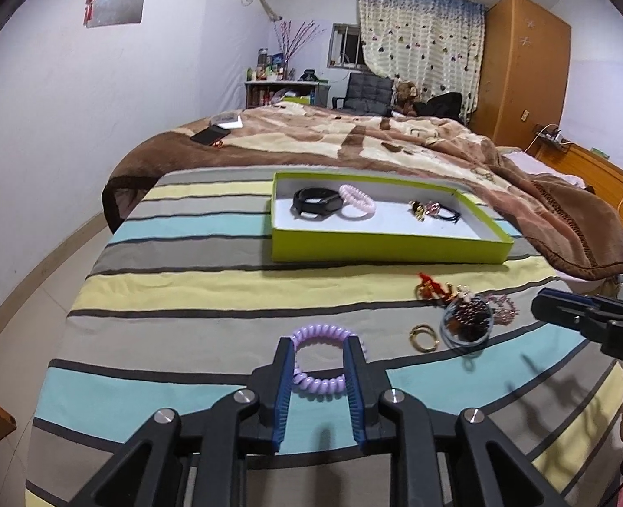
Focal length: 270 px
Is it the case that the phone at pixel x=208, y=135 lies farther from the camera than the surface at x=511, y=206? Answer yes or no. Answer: yes
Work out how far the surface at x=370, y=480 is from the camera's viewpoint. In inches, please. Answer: approx. 3.8 in
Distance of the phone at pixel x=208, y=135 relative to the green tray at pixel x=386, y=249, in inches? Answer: approx. 31.3 in
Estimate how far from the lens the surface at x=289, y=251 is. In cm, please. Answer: approx. 22.8 cm
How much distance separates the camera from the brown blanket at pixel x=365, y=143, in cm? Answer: approx. 89.2 cm
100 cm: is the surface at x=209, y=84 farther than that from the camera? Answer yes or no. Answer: yes
